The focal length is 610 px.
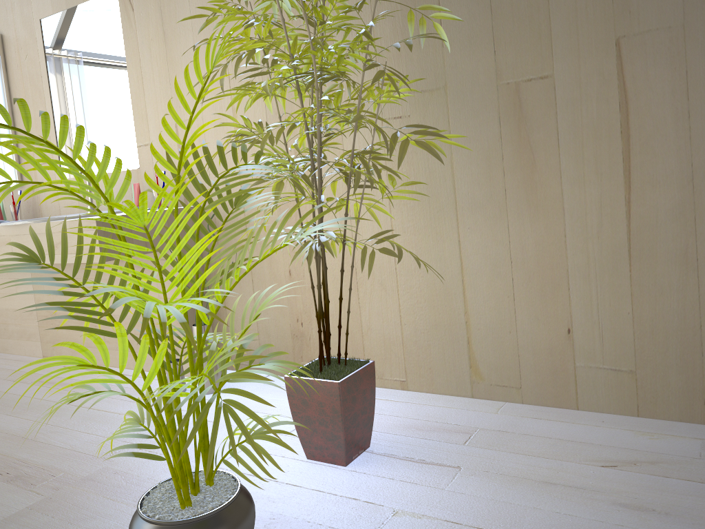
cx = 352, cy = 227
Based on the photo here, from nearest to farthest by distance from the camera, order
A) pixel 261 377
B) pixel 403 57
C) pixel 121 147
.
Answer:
pixel 261 377, pixel 403 57, pixel 121 147

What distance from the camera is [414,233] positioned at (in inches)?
88.5

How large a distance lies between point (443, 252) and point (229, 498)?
1.21 metres

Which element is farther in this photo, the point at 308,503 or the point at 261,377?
the point at 308,503

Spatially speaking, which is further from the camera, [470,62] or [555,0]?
[470,62]

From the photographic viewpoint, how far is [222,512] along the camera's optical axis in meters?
1.21

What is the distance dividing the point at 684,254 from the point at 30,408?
2552 millimetres

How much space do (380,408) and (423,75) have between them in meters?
1.20

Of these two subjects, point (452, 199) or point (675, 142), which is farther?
point (452, 199)

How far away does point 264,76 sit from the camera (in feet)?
8.29

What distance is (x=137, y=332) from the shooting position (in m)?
2.95

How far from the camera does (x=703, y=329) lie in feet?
5.86

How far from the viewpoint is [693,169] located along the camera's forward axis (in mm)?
1750

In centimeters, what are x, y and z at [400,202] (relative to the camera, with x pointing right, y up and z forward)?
(18, 9, 226)

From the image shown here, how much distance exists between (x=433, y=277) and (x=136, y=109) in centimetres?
171

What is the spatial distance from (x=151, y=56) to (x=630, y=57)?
2082 millimetres

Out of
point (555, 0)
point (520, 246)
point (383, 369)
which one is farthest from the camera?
point (383, 369)

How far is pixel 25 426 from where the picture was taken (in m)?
2.37

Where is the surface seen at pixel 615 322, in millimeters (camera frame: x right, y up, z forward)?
(824, -295, 1913)

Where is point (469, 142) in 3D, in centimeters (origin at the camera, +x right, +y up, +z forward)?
(40, 29, 209)

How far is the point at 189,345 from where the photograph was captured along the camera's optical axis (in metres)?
1.26

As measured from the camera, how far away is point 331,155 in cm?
240

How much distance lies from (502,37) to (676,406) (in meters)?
1.27
